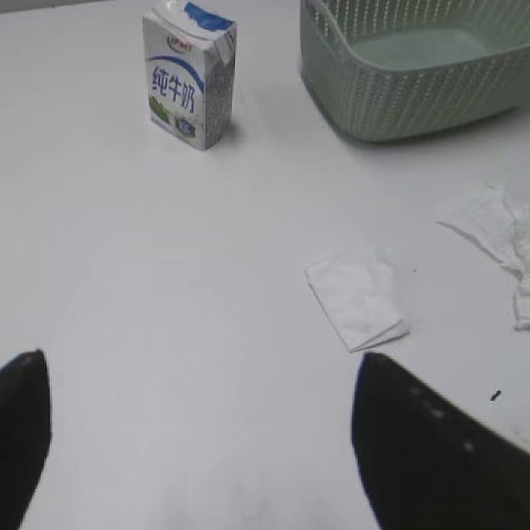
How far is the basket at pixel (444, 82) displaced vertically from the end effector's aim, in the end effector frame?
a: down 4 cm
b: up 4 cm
b

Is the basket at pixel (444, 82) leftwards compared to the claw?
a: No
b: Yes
a

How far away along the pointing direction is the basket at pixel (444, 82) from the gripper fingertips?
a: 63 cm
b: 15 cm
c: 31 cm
c

